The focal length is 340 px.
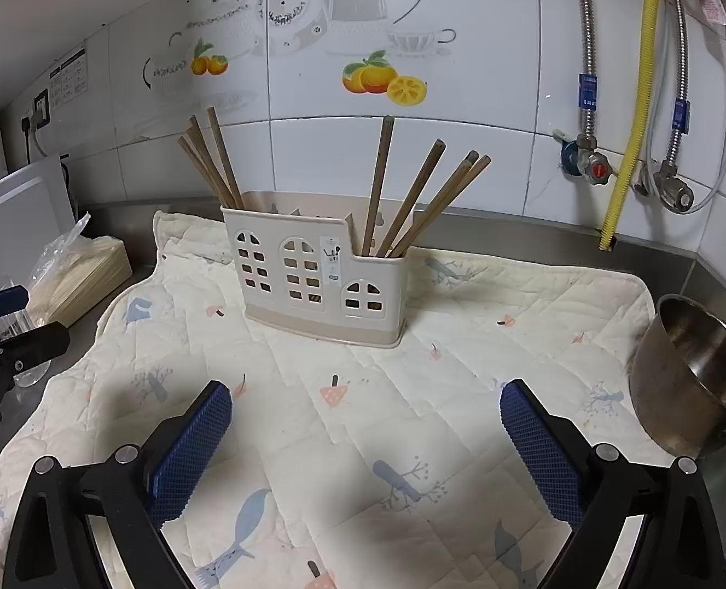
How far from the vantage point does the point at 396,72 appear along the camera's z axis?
32.6cm

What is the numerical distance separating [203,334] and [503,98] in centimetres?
44.8

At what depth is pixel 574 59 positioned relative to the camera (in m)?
0.260

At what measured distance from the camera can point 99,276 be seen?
1.412 ft

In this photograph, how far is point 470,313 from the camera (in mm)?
398

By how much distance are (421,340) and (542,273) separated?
0.589 ft

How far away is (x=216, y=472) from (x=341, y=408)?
0.125 meters

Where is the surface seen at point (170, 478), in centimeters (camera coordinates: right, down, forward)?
(-4.8, 4.7, 6.6)

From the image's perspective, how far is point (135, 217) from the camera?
1.585 ft

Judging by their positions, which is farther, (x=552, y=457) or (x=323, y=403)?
(x=323, y=403)

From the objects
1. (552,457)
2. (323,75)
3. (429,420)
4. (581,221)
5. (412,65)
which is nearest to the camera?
(552,457)

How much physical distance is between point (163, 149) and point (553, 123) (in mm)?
560

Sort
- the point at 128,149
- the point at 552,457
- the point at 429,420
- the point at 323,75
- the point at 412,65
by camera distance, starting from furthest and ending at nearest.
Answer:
the point at 128,149, the point at 323,75, the point at 412,65, the point at 429,420, the point at 552,457

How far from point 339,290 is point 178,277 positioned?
284mm

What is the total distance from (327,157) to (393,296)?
20.6 centimetres

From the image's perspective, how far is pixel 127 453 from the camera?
0.063m

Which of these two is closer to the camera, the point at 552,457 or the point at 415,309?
the point at 552,457

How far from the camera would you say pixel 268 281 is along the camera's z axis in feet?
1.155

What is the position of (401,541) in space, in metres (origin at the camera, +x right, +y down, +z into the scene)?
(0.027, 0.172, 0.186)

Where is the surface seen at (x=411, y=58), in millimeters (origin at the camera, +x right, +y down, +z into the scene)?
(55, -269, 312)

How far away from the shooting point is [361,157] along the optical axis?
39.3 cm

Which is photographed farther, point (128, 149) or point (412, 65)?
point (128, 149)

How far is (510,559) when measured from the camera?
0.163 meters
